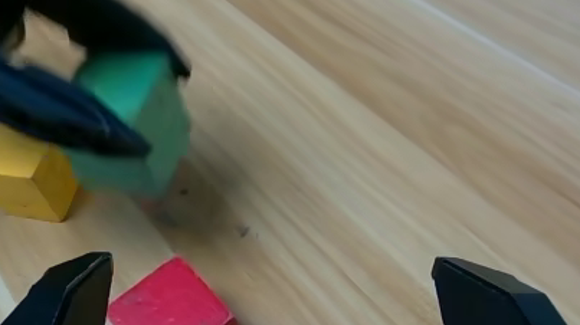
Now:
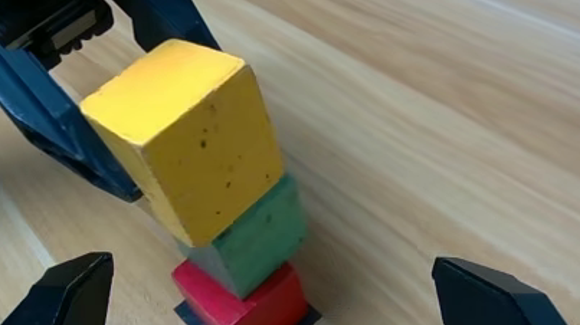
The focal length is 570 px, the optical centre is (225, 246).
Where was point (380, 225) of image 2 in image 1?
[330, 266]
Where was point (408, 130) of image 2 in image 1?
[372, 165]
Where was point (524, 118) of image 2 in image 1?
[490, 167]
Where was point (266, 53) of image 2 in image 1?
[240, 61]
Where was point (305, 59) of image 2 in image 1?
[278, 73]
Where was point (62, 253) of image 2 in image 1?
[3, 259]
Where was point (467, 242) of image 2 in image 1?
[414, 295]
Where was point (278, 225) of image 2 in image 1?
moved
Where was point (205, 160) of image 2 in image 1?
moved
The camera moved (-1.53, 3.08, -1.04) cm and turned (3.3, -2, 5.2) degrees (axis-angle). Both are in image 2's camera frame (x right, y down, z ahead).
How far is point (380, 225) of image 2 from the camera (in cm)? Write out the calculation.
In image 1: (330, 266)
Lens distortion: small
With the camera's turn undone = (330, 266) rotated by (-3.3, 2, -5.2) degrees = (354, 289)
Parallax in y = 289 − 225 = 64 px
Pixels from centre = 289 − 246 = 43 px
Depth = (focal length × move down − pixels from centre × move ahead) / parallax = (570 × 3.08 − 43 × (-1.04)) / 64 = (1755.6 − (-44.72)) / 64 = 1800.32 / 64 = 28.1 cm
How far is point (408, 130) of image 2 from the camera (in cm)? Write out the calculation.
In image 1: (372, 165)
Lens distortion: small
With the camera's turn undone = (372, 165) rotated by (-3.3, 2, -5.2) degrees = (386, 184)
Parallax in y = 184 − 130 = 54 px
Pixels from centre = 184 − 246 = -62 px
Depth = (focal length × move down − pixels from centre × move ahead) / parallax = (570 × 3.08 − (-62) × (-1.04)) / 54 = (1755.6 − 64.48) / 54 = 1691.12 / 54 = 31.3 cm
